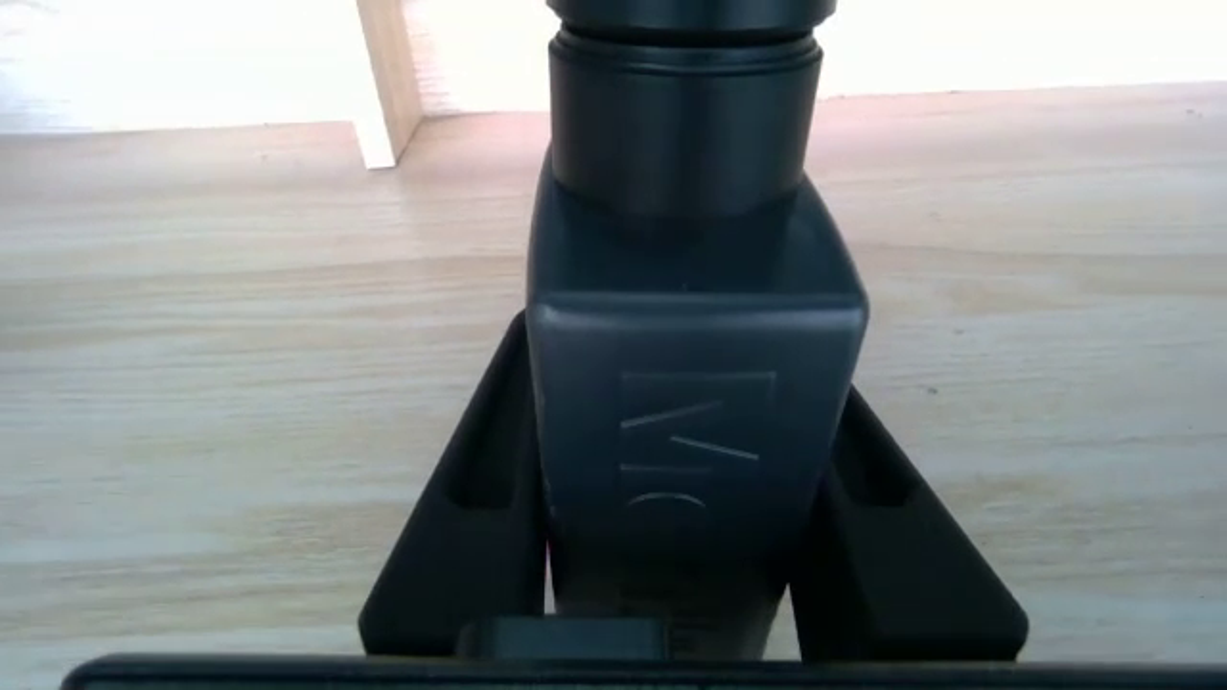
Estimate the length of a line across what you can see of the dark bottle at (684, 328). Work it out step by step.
True span: about 3.4 cm
Edges: (528, 328), (863, 328)
Apparent span = 863 - 528 = 335 px
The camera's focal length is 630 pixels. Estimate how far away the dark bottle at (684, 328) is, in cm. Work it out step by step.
Depth = focal length * true span / apparent span = 630 * 3.4 / 335 = 6.4 cm
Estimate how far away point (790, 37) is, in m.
0.062
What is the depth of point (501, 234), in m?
0.293
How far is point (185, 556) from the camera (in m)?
0.166
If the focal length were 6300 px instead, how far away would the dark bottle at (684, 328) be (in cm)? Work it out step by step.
Depth = focal length * true span / apparent span = 6300 * 3.4 / 335 = 63.9 cm
